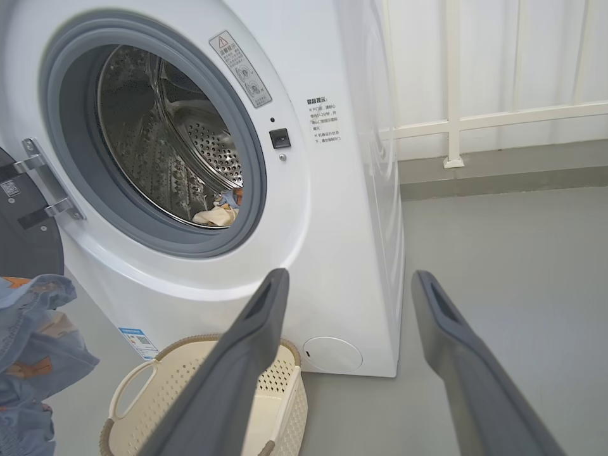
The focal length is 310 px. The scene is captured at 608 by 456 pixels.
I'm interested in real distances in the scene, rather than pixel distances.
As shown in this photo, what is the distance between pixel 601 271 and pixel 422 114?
676 mm

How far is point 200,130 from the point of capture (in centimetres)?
76.6

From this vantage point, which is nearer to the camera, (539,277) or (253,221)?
(253,221)

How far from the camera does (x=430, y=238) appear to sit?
2.786 ft

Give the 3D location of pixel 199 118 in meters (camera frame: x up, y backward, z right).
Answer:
(0.256, -0.750, -0.241)

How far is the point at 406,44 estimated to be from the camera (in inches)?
35.59

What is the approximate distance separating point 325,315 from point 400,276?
25.4 centimetres

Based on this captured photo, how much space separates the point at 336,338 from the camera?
503 mm

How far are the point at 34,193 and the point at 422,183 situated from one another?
3.126ft

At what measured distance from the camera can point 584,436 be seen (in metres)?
0.37

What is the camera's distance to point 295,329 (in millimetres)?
518

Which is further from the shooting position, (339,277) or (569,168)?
(569,168)

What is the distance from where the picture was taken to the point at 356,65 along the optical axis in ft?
1.05

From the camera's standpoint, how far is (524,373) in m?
0.47

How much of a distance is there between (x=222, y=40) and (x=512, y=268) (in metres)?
0.72

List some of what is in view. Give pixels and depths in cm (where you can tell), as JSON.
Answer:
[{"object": "basket", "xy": [189, 380]}, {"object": "white railing", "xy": [505, 114], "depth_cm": 91.6}]

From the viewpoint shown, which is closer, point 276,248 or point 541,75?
point 276,248

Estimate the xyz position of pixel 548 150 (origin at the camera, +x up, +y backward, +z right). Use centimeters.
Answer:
(26.9, -96.0, 84.5)
